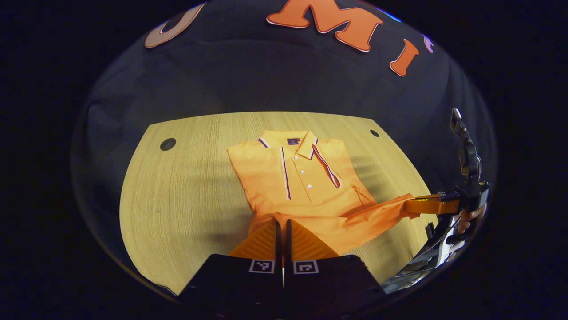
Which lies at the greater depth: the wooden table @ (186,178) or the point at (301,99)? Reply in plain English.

It would be the point at (301,99).

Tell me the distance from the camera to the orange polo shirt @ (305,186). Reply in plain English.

12.8 inches.

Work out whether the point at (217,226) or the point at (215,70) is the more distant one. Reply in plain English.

Farther: the point at (215,70)

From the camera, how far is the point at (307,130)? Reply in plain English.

The depth is 19.0 inches.

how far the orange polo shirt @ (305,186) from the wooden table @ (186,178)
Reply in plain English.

They're about 11.2 inches apart.

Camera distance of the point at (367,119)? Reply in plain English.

Approximately 26.6 inches.

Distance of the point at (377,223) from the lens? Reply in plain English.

Depth: 7.6 inches.

